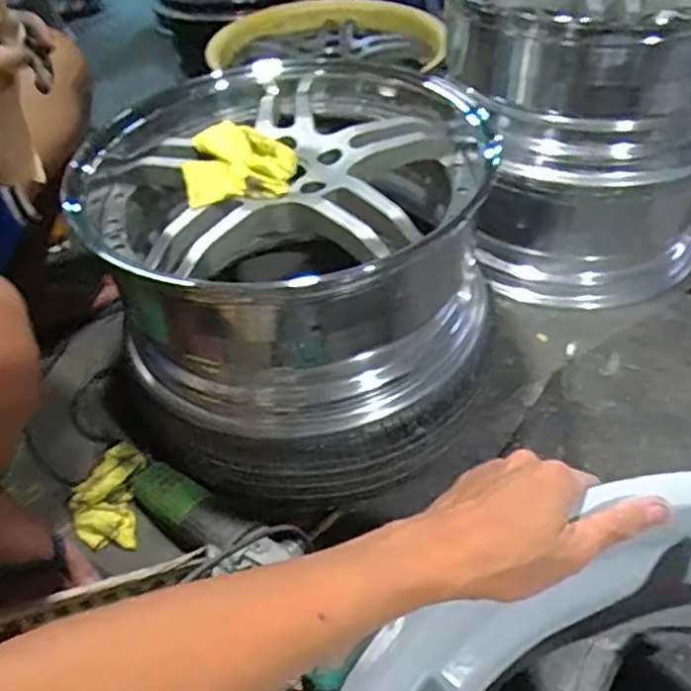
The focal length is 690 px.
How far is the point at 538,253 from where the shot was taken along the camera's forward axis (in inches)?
46.57

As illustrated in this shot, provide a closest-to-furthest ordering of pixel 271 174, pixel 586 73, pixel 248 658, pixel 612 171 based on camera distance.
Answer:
pixel 248 658
pixel 271 174
pixel 586 73
pixel 612 171

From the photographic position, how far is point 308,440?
2.627 ft

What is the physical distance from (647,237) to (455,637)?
36.04 inches

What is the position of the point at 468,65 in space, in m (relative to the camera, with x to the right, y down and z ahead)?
(0.189, -0.430, 1.057)

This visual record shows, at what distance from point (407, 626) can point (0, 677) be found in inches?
8.51

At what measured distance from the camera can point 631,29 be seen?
3.014ft

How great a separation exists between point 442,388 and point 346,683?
1.615 feet

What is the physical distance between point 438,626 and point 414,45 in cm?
137.5

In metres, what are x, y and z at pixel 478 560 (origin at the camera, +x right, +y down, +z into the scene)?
(0.069, 0.111, 0.356)

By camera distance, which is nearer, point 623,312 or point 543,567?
point 543,567

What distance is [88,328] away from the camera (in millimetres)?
1239

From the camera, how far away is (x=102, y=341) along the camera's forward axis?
4.195ft

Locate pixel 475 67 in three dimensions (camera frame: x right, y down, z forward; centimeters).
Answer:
(19.9, -42.5, 105.4)

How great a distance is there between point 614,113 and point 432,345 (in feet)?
1.636

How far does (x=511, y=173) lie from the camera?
1099 mm

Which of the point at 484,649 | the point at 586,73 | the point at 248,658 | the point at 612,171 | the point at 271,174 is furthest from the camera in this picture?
the point at 612,171

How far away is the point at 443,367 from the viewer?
82.7 centimetres

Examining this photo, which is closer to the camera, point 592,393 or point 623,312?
point 592,393

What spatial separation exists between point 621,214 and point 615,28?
29.6cm

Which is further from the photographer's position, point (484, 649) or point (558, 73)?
point (558, 73)

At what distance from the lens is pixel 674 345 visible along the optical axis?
1056 mm

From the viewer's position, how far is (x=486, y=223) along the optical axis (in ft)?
3.507
